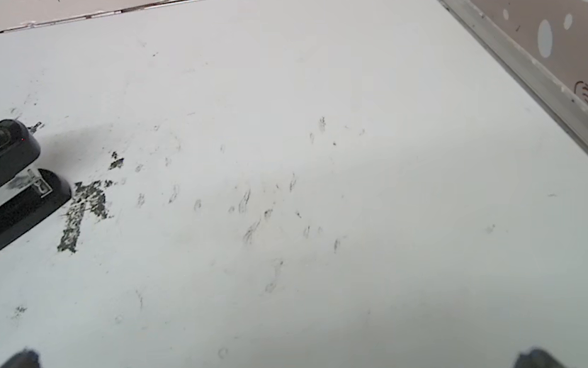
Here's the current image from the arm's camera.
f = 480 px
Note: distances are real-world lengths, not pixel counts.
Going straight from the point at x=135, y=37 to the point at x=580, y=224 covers 33.6 cm.
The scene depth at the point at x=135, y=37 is 38.5 cm.
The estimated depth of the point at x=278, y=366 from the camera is 21.1 cm.
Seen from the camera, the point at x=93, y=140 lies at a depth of 30.4 cm.
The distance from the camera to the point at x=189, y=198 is 26.9 cm.
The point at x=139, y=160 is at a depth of 29.1 cm.
